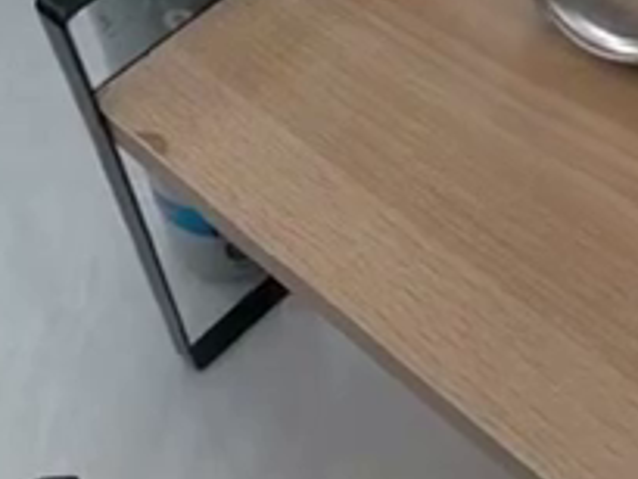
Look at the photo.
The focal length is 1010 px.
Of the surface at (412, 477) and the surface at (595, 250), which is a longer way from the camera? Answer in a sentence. My answer is the surface at (412, 477).
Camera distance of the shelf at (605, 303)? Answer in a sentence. It's 222 millimeters away.
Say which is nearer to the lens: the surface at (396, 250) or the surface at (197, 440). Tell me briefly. Closer: the surface at (396, 250)
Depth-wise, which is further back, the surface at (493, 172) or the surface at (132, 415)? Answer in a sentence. The surface at (132, 415) is further away.
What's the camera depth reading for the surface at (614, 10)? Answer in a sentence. It's about 249 millimeters away.
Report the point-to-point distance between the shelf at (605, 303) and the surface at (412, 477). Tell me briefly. Around 158 millimeters.
